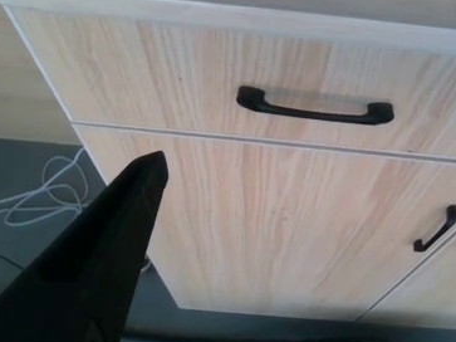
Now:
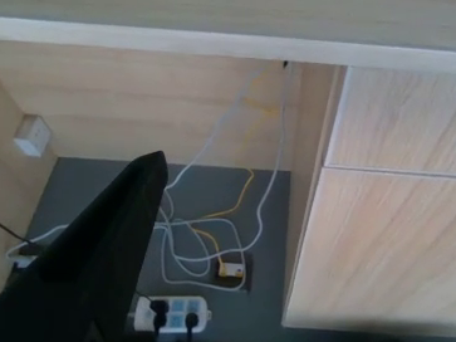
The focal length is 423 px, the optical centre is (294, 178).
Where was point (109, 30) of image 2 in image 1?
out of view
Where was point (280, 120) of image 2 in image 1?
hidden
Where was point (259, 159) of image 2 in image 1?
hidden
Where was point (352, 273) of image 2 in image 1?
[194, 246]
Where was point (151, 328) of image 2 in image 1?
hidden
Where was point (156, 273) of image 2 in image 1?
hidden
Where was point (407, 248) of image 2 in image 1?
[225, 218]
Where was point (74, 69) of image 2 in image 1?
out of view
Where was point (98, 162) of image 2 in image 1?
[14, 143]
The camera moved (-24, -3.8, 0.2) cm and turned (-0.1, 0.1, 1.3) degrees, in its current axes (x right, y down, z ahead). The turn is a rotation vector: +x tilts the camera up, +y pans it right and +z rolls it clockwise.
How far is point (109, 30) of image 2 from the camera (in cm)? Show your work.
Match in image 1: out of view, so can't triangulate
Depth ≈ 26.5 cm
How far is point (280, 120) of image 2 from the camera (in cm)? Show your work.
Match in image 1: hidden, so can't triangulate
Depth ≈ 102.2 cm
